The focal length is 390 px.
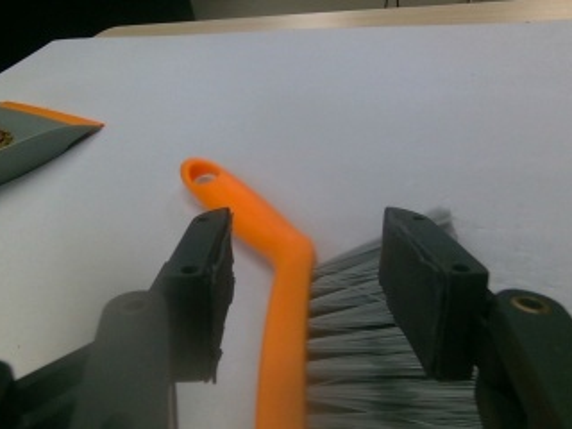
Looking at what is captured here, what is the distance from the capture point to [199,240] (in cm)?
8.5

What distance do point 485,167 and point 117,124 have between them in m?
0.276

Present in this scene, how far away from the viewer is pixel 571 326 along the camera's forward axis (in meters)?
0.062

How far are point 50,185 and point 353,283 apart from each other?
0.233m

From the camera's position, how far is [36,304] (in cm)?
19.4

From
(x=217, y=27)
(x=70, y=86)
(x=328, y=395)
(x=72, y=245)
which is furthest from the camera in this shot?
(x=217, y=27)

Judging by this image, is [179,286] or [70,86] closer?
[179,286]

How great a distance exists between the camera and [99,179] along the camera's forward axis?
266 mm

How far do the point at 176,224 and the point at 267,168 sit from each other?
0.208 ft

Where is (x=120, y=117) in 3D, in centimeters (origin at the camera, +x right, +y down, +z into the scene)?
(-14.3, -8.4, 33.1)

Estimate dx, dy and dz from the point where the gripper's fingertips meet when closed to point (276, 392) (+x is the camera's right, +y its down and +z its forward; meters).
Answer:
(-0.008, 0.055, 0.020)

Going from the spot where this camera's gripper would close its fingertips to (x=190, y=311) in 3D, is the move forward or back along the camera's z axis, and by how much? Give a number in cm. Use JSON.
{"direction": "back", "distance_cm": 4.1}

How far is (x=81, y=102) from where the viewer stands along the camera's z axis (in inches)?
14.57

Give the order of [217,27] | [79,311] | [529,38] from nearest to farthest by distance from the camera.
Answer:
[79,311] → [529,38] → [217,27]

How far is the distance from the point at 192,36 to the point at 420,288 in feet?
1.452

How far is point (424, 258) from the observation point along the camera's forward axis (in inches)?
3.08

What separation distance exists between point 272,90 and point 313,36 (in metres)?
0.098

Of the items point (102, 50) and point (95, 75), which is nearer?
point (95, 75)

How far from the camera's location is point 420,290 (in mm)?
78

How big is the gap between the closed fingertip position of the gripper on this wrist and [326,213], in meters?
0.088

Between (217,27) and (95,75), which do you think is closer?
(95,75)

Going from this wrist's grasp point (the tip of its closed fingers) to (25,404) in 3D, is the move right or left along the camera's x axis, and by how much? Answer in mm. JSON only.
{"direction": "left", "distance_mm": 42}

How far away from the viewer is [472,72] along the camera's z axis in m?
0.267

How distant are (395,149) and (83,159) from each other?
0.747ft

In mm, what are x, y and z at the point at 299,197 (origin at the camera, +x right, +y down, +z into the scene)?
(7, -9, 212)

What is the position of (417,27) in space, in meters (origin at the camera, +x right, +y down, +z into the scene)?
(0.112, -0.160, 0.334)

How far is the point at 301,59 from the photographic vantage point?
0.336 m
